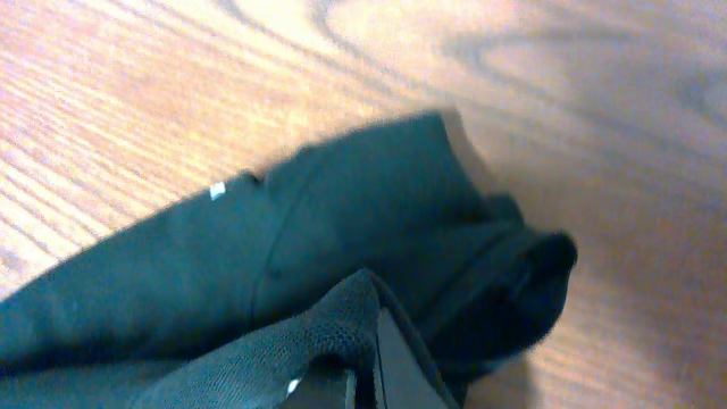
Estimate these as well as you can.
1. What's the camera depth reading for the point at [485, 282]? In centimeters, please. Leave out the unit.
18.3
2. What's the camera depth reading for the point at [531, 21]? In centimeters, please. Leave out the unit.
23.8
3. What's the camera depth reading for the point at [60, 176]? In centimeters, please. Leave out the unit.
25.8
